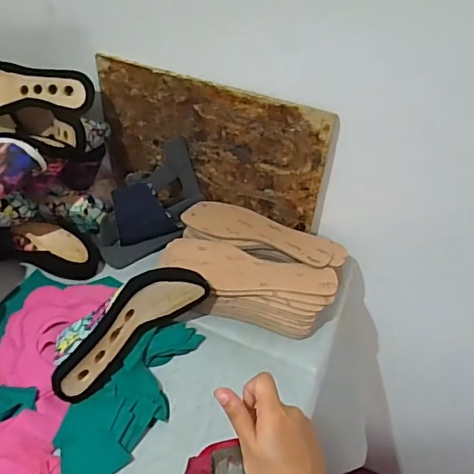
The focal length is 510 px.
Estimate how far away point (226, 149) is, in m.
0.76
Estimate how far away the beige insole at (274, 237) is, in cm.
77.9
